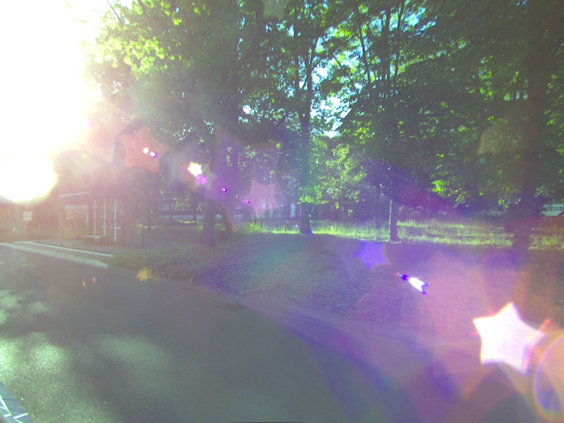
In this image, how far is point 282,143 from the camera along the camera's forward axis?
50.1 ft

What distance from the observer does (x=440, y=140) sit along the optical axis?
412 inches

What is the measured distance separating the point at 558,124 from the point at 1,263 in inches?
788

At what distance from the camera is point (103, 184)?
23297 millimetres

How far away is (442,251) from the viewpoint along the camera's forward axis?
455 inches

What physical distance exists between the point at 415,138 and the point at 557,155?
3.22m

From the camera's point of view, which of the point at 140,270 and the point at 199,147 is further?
the point at 199,147

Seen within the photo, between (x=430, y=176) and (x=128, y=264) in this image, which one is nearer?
(x=128, y=264)

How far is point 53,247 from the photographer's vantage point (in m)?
19.2

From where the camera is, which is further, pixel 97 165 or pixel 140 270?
pixel 97 165

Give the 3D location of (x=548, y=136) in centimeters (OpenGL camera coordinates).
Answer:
(668, 182, -903)

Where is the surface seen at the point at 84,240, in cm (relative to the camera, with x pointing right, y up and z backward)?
(-1041, -151, -1821)

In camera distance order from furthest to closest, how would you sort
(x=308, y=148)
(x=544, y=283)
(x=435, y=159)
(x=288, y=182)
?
1. (x=308, y=148)
2. (x=288, y=182)
3. (x=435, y=159)
4. (x=544, y=283)

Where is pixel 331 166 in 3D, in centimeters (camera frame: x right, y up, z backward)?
(495, 436, -3514)

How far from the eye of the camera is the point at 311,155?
15.8 meters

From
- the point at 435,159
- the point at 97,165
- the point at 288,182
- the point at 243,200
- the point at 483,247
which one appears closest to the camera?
the point at 435,159

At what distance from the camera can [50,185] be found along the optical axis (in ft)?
98.1

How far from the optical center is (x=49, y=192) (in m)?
30.6

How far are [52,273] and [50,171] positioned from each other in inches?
705

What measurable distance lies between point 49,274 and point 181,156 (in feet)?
23.0

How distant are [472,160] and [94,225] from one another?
57.3 feet

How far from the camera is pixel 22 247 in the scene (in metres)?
20.4

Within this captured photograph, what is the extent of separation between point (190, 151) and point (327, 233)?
1033 centimetres
